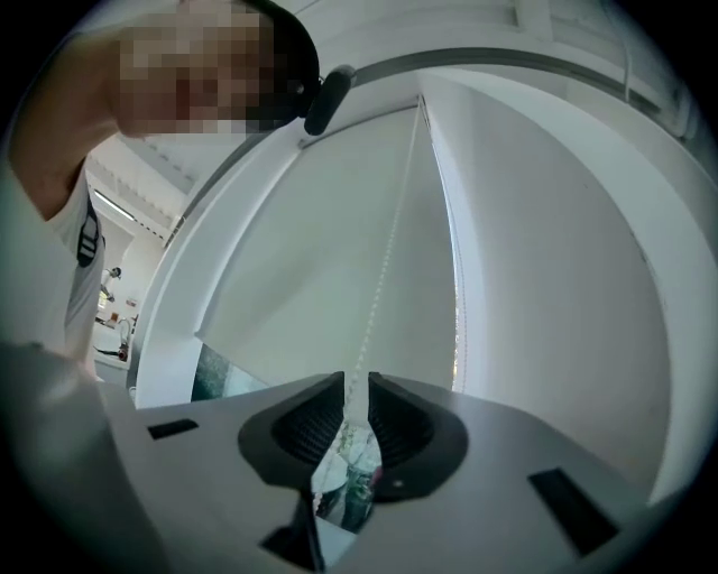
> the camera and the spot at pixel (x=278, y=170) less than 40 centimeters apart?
no
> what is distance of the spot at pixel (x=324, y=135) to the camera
76.0 centimeters
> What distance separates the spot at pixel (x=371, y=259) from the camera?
29.1 centimeters
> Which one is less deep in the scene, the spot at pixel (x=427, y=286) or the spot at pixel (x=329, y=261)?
the spot at pixel (x=427, y=286)
